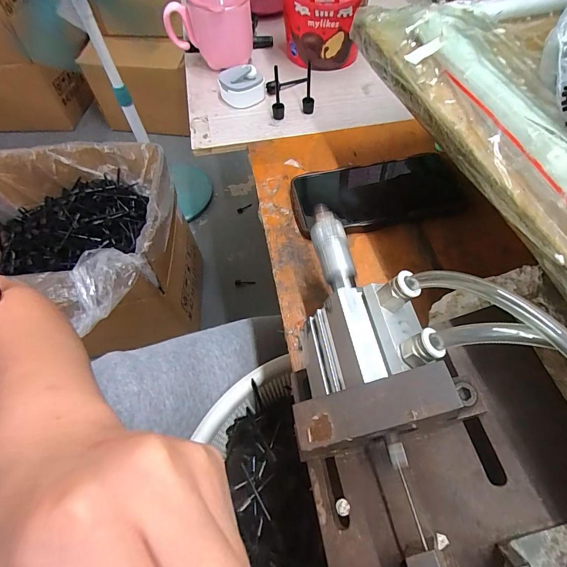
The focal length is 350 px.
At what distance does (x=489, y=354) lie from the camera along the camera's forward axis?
0.678 ft

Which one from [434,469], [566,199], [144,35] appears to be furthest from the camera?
[144,35]

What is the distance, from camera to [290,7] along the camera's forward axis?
423mm

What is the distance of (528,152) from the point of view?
0.160 meters

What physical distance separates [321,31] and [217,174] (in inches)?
44.44

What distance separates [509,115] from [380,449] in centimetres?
19.9

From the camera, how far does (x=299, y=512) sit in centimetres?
37.0

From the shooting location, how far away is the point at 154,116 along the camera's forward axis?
1289 mm

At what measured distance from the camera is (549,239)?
146mm

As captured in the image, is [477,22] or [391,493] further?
[477,22]

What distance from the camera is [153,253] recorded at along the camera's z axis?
67.3 centimetres

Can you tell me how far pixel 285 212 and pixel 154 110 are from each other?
1.188 m

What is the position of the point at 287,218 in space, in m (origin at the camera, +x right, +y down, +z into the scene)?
(0.004, -0.067, 0.338)

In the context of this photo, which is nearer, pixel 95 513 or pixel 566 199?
pixel 95 513

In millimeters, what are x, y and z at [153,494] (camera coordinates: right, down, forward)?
(-35, 57, 104)

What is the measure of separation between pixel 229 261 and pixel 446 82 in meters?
1.034

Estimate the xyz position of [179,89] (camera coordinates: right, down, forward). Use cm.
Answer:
(-37.6, -71.2, 123.4)

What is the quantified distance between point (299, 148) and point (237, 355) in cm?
27.7

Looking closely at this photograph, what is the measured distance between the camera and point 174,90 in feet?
4.059

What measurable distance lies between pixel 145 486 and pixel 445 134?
218 millimetres

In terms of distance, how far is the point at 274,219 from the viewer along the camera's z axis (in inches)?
13.32

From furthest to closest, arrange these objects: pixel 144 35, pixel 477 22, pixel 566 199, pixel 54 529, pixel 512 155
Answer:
1. pixel 144 35
2. pixel 477 22
3. pixel 512 155
4. pixel 566 199
5. pixel 54 529

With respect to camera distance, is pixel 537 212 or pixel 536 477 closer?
pixel 537 212
